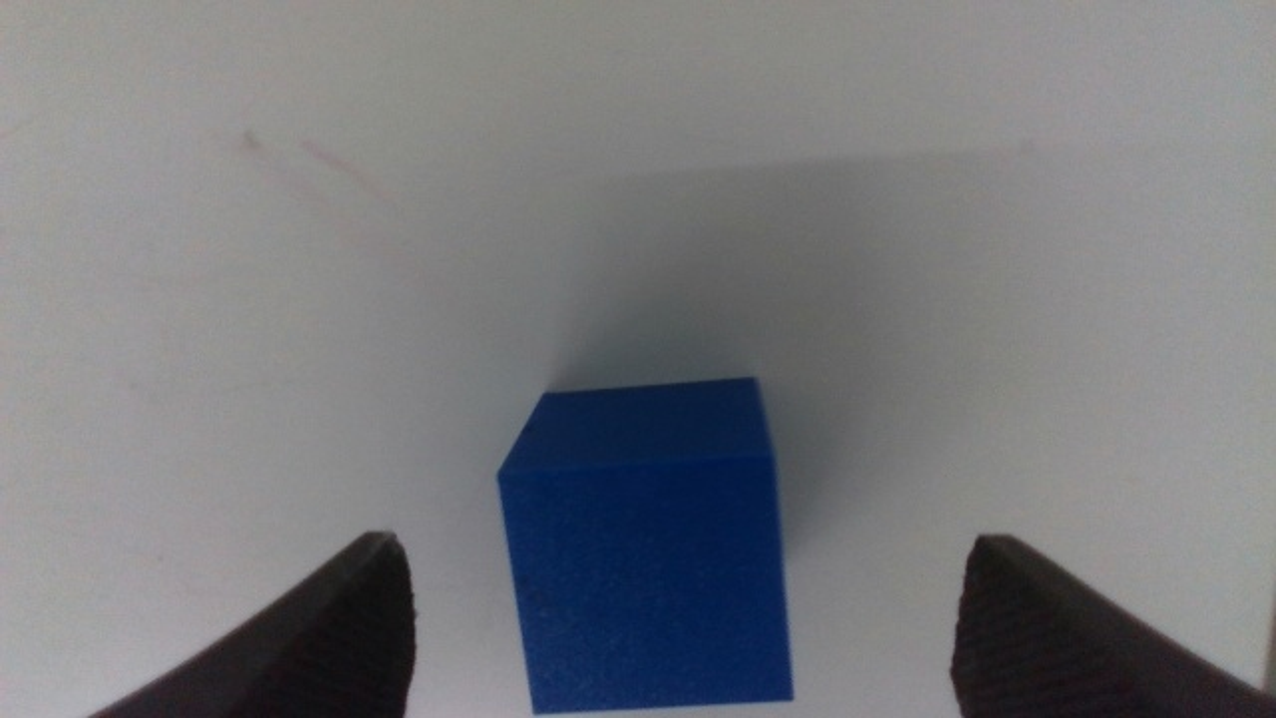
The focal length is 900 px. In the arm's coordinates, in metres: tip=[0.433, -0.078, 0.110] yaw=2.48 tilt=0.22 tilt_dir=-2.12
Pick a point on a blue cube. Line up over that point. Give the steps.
Blue cube: pixel (640, 505)
Spot straight below the gripper: (676, 515)
Offset right in the picture ≈ -0.006 m
Offset up in the picture ≈ 0.001 m
Picture right, in the arm's axes = (cos(yaw), sin(yaw)) = (cos(2.48), sin(2.48)) = (-0.789, 0.614)
Picture up, in the arm's axes = (-sin(yaw), cos(yaw)) = (-0.614, -0.789)
Move = offset right · picture right + offset up · picture up = -0.006 · (-0.789, 0.614) + 0.001 · (-0.614, -0.789) = (0.004, -0.004) m
New position = tip + move = (0.433, -0.078) + (0.004, -0.004) = (0.437, -0.082) m
Distance to move = √(0.004² + (-0.004)²) = 0.006 m
Lined up before the move (within 0.02 m)? 0.006 < 0.02, so yes
